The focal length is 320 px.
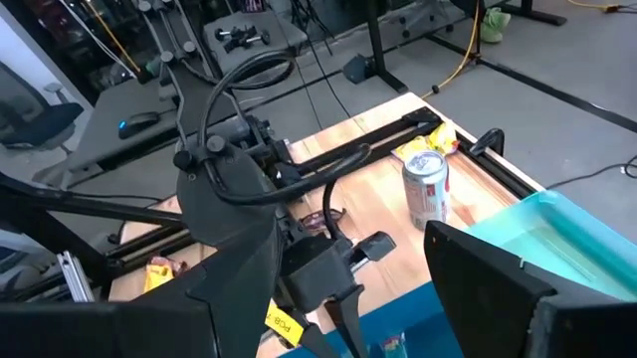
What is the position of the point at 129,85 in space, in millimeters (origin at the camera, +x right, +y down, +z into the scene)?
(-803, -388, 1321)

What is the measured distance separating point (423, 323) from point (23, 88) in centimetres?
347.5

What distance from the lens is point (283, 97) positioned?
9.449ft

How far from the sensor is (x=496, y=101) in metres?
2.06

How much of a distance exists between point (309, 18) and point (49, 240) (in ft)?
11.66

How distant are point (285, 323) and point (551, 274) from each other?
0.23 metres

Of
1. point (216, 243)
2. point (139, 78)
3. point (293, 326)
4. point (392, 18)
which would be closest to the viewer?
point (216, 243)

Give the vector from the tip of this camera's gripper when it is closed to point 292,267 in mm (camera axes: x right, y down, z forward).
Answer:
(-35, 46, 129)

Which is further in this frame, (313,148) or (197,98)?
(313,148)

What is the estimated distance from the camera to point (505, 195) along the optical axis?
20.56 inches

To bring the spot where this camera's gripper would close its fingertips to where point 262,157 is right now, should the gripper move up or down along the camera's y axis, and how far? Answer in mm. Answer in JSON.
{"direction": "up", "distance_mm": 38}

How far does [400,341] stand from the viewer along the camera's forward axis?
40.5cm

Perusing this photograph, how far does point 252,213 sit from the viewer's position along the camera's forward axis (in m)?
0.22

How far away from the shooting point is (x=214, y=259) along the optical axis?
0.08 meters

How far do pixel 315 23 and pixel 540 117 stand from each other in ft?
8.42

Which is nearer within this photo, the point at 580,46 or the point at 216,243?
the point at 216,243

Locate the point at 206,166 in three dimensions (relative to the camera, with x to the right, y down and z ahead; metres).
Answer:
(-0.082, -0.009, 0.223)

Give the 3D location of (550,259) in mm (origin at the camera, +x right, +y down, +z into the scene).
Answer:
(304, 108, 430)

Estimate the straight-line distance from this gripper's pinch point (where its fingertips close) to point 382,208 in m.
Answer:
0.48

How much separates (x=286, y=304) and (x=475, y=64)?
2680 millimetres

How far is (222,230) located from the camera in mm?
218

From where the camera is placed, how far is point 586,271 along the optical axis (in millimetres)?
405

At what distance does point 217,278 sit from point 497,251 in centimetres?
6.7

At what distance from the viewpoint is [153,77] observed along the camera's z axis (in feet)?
4.29

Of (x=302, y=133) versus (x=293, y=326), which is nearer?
(x=293, y=326)

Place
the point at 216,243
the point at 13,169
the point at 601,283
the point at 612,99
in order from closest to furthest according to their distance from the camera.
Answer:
the point at 216,243, the point at 601,283, the point at 612,99, the point at 13,169

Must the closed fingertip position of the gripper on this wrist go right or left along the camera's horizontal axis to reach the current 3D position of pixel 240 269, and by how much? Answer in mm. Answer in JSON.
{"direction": "left", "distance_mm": 29}
